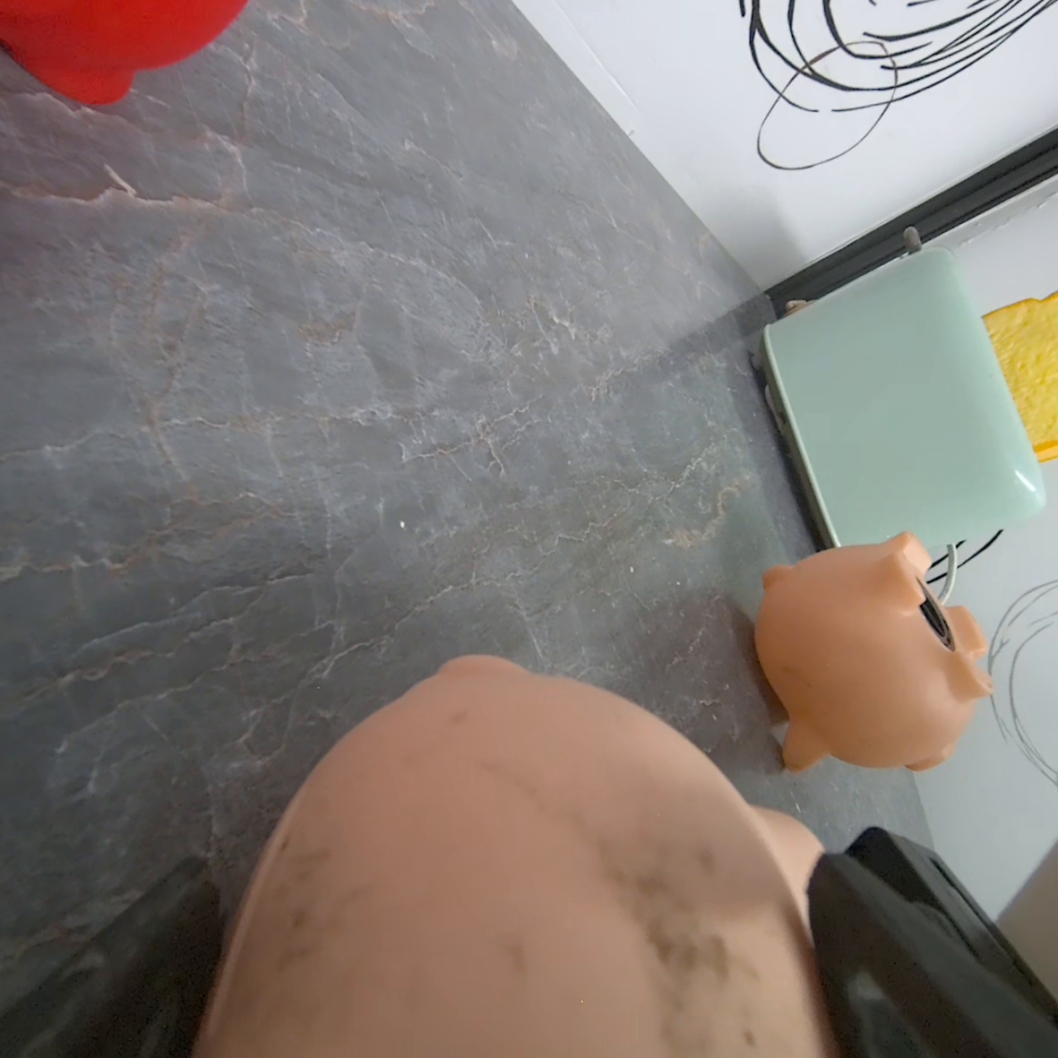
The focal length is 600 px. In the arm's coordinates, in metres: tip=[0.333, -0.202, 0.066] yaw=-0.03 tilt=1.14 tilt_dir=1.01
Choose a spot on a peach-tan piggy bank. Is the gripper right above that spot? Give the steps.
Peach-tan piggy bank: pixel (870, 657)
Going straight down, the gripper lands at: (510, 867)
Error right in the image ≈ 0.270 m
Error up in the image ≈ 0.078 m
Image right, in the arm's axes = (cos(yaw), sin(yaw)) = (cos(-0.03), sin(-0.03)) = (1.000, -0.030)
Image up, in the arm's axes = (-sin(yaw), cos(yaw)) = (0.030, 1.000)
Move = error right × image right + error up × image up = 0.270 × (1.000, -0.030) + 0.078 × (0.030, 1.000) = (0.272, 0.070) m
New position = tip + move = (0.333, -0.202) + (0.272, 0.070) = (0.605, -0.132) m
Distance to move = √(0.272² + 0.070²) = 0.281 m
Lined up (within 0.02 m)? 0.281 ≥ 0.02, so no
